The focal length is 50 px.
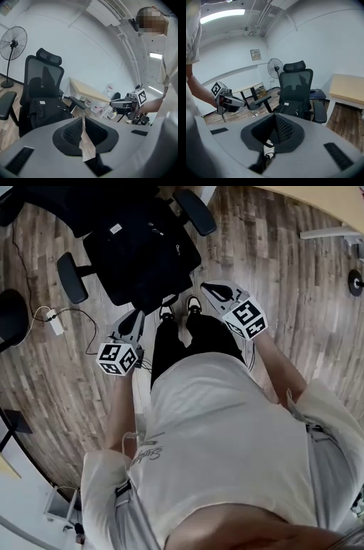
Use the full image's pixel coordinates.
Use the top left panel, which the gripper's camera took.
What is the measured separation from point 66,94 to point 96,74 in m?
1.235

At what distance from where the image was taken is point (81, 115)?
1351 millimetres

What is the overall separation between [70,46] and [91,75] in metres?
1.096

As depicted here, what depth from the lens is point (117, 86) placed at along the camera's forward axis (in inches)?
108.82

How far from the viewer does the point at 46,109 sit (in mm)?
330

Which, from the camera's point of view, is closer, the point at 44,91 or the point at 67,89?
the point at 44,91

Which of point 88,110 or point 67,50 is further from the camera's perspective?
point 88,110

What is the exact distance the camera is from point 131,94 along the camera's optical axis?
0.826ft

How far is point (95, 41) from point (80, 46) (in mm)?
546

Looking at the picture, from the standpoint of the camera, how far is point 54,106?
40.0 centimetres

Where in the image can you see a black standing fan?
[13,44]

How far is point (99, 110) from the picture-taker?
6.682ft

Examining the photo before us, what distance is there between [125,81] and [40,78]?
12.331 ft

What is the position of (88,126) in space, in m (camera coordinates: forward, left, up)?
(0.094, 0.000, -0.077)

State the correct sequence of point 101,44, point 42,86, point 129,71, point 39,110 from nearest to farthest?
point 39,110
point 42,86
point 101,44
point 129,71

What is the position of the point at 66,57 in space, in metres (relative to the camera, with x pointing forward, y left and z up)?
(1.204, 0.579, 0.850)

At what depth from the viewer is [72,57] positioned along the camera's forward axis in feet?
4.203

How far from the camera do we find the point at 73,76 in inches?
59.41
